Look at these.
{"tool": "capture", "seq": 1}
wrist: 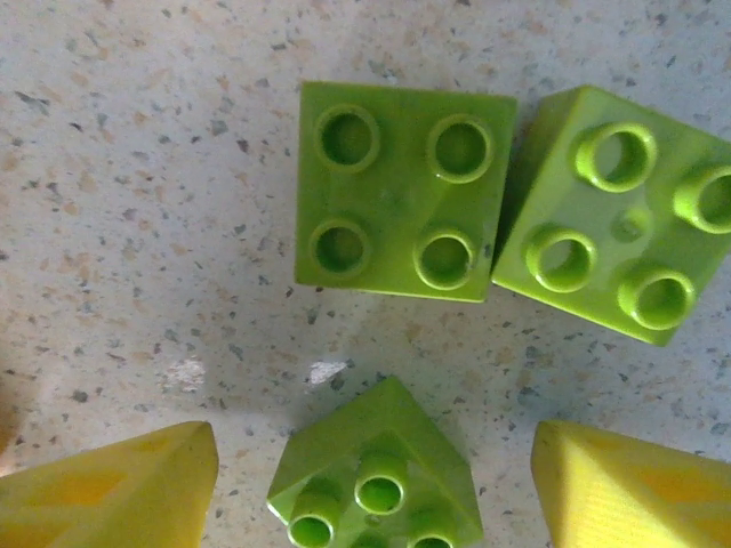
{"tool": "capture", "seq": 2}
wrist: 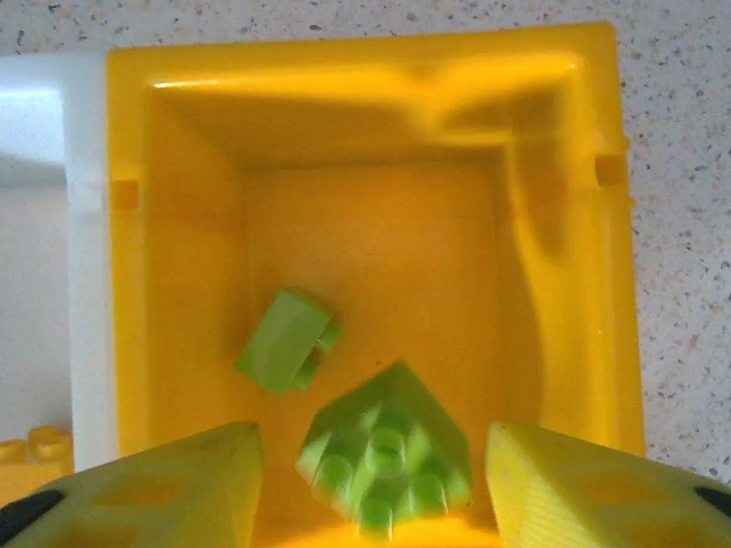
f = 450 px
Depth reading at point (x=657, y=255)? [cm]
17.7 centimetres.
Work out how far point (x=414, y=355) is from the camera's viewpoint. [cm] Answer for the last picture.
17.6 centimetres.
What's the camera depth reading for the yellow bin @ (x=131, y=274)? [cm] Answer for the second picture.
10.2 centimetres.
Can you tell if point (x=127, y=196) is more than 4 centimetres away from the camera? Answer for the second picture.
Yes.
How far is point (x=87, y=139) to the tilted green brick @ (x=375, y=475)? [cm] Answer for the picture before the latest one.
8.5 centimetres.
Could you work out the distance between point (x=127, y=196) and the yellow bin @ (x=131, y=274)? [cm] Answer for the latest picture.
1.8 centimetres.
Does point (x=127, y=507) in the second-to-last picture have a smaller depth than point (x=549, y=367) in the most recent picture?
Yes.
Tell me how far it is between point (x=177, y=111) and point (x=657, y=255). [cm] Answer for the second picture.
17.9 centimetres.
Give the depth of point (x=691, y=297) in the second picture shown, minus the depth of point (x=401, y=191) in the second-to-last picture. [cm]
11.1 centimetres.
